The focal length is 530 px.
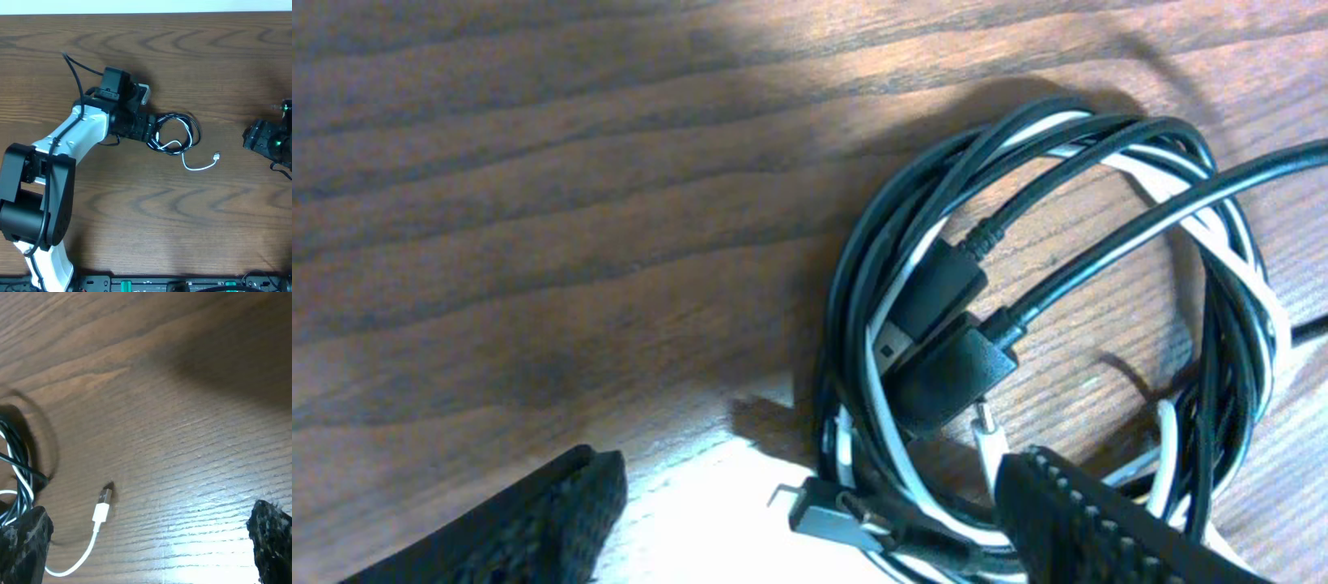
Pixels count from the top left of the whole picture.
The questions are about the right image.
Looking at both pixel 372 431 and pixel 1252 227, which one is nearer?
pixel 372 431

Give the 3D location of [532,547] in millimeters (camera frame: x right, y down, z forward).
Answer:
(-40, 36, 74)

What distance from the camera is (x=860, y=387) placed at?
10.6cm

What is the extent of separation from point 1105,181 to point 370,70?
164mm

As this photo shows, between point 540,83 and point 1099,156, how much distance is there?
0.12 m

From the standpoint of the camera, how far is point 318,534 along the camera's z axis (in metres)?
0.10

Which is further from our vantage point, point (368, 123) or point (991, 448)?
point (991, 448)

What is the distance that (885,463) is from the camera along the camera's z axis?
0.11 m

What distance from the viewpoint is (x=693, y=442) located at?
0.375ft

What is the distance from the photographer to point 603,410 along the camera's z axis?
0.355ft

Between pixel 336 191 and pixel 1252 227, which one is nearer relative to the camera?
pixel 336 191

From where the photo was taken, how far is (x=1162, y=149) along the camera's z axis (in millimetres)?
123

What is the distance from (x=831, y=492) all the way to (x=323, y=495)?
0.09 meters

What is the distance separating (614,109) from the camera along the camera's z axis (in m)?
0.10

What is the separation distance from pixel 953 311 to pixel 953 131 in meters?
0.04

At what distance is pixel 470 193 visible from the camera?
9.8 centimetres

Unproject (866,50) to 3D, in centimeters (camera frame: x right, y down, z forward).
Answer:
(1.2, -5.4, 11.8)
